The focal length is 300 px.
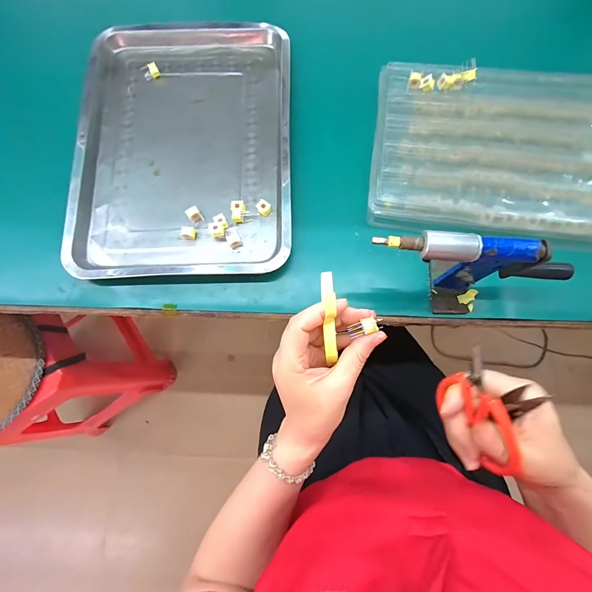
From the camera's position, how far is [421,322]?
366 millimetres

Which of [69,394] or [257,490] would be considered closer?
[257,490]

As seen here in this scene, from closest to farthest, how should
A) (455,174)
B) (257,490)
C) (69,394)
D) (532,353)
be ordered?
(257,490)
(455,174)
(69,394)
(532,353)

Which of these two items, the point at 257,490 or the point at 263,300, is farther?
the point at 263,300

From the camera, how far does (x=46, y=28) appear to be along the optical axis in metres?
0.551

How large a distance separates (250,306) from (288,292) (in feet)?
0.168

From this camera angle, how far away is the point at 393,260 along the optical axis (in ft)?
1.251

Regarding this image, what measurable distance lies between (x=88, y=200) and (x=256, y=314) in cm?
27.7

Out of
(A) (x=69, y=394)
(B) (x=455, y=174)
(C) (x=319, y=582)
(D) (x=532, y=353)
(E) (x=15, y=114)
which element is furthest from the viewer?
(D) (x=532, y=353)

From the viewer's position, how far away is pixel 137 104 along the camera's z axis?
1.436 feet

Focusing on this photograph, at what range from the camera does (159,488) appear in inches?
40.49

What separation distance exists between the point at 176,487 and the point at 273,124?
3.842 ft

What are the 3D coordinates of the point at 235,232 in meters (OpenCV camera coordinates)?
(-0.078, -0.082, 0.387)

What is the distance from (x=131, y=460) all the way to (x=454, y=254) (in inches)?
48.22

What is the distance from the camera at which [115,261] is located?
0.389 metres

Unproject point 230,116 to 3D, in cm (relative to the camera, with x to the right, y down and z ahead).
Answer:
(-9.7, -26.4, 43.8)

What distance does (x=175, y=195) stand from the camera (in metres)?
0.410

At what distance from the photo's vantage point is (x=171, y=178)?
16.47 inches

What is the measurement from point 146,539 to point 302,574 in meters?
1.132

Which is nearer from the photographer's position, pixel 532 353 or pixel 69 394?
pixel 69 394

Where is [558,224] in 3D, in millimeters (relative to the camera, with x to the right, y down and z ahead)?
(318, -86, 361)

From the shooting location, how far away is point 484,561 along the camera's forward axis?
0.192 meters

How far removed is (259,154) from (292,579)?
0.447 metres
